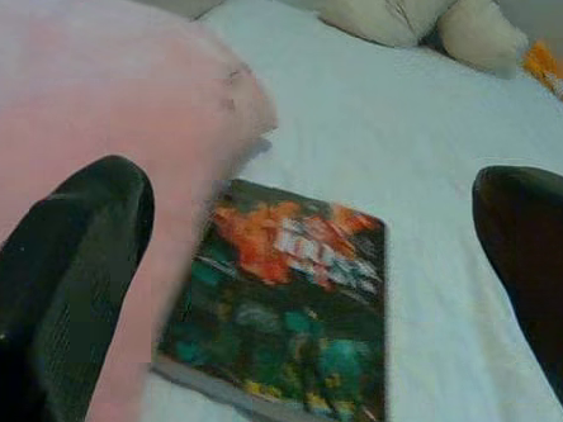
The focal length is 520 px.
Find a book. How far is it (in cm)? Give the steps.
Location: (274, 332)
Opposite edges: (191, 276), (385, 341)
Size in pixels = sqrt((385 - 191)^2 + (341 - 276)^2) = 205 px
Physical size ≈ 13.7 cm
Depth = focal length * physical size / size in pixels = 520 * 13.7 / 205 = 34.8 cm
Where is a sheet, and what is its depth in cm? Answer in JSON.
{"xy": [389, 132], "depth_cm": 70.3}
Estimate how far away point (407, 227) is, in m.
0.496
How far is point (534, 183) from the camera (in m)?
0.086
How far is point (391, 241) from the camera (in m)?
0.466
